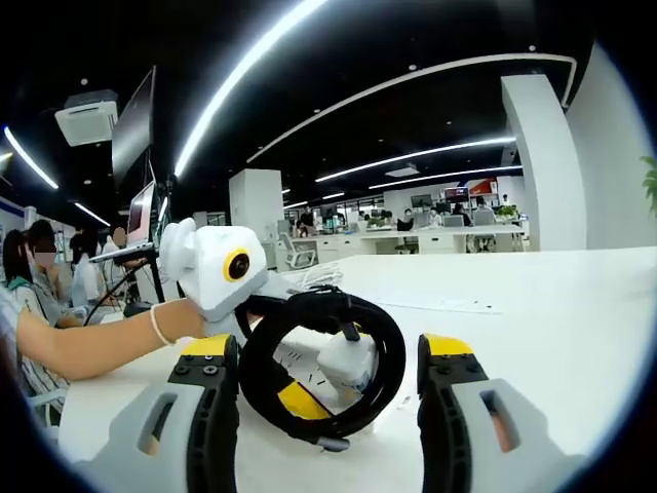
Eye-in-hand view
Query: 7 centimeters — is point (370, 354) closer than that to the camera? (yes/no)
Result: No
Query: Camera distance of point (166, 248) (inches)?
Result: 5.7 inches
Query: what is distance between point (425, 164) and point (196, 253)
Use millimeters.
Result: 5673 millimeters
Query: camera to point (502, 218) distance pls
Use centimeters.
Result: 335.8 centimeters
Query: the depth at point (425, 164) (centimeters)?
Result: 478.3 centimeters
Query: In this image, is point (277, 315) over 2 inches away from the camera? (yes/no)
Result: Yes
